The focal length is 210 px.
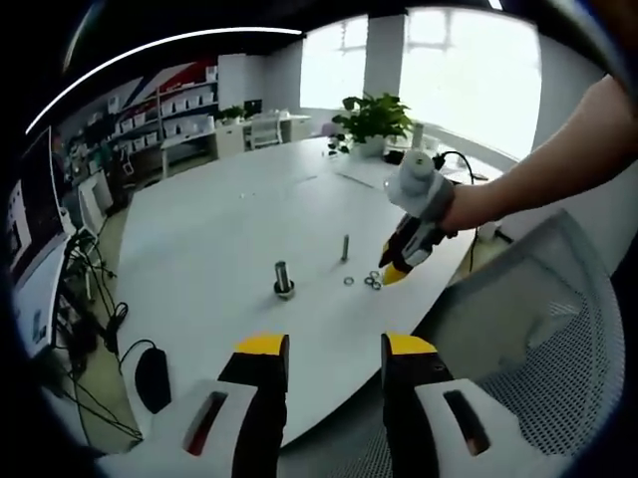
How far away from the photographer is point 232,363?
73 mm

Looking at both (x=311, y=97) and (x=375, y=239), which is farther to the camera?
(x=311, y=97)

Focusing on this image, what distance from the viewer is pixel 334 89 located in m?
3.20

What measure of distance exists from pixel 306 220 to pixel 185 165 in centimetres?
450.3

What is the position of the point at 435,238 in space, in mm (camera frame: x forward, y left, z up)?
(251, -136, 2)

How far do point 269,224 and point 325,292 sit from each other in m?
0.24

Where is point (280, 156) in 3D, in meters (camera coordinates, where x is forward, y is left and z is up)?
(0.980, 0.253, 0.418)

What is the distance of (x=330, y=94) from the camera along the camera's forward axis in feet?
10.86

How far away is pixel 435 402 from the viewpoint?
0.149 feet

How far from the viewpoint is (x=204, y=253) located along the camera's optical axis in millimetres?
407

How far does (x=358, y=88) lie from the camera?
2846mm

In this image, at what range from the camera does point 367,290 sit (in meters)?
0.36

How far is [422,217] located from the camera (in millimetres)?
240

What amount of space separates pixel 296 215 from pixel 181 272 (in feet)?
1.04

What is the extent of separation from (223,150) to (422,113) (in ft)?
9.40

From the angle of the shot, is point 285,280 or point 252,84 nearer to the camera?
point 285,280

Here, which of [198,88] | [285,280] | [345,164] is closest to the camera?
[285,280]

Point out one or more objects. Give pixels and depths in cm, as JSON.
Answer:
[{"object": "thin upright threaded stud", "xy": [344, 249], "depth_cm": 39.4}]
